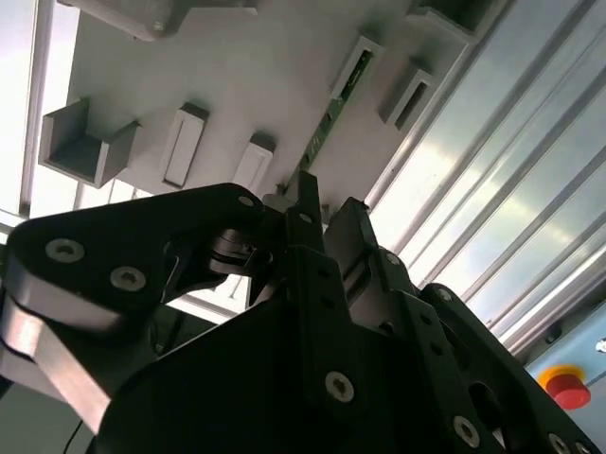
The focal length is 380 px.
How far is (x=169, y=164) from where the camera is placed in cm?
25.0

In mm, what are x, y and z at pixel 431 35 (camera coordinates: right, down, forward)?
(74, -108, 212)

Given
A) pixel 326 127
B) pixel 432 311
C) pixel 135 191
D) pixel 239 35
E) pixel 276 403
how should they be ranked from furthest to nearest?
pixel 135 191, pixel 326 127, pixel 239 35, pixel 432 311, pixel 276 403

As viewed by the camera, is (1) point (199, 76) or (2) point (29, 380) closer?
(2) point (29, 380)

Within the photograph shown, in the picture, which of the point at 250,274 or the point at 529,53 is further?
the point at 529,53

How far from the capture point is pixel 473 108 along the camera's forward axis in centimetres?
23.8

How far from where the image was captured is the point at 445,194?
0.887 ft

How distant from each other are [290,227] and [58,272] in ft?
0.20

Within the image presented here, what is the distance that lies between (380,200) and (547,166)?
11.6cm

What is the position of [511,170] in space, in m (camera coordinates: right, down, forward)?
(0.146, -0.037, 0.258)

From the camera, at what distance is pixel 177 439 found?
0.175 feet

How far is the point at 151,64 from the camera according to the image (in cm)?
22.5

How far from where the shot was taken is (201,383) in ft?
0.21

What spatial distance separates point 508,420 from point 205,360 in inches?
2.84

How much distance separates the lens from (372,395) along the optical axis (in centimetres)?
7.3

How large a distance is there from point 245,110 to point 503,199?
0.19 m

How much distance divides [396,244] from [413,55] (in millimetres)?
139

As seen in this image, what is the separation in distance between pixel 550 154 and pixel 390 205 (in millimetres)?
111

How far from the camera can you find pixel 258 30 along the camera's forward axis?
214mm

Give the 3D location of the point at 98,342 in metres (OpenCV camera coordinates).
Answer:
(-0.037, 0.022, 0.068)

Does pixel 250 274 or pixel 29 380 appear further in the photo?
pixel 250 274

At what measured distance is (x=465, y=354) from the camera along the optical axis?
0.10 meters

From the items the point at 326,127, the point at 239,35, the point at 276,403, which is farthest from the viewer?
the point at 326,127
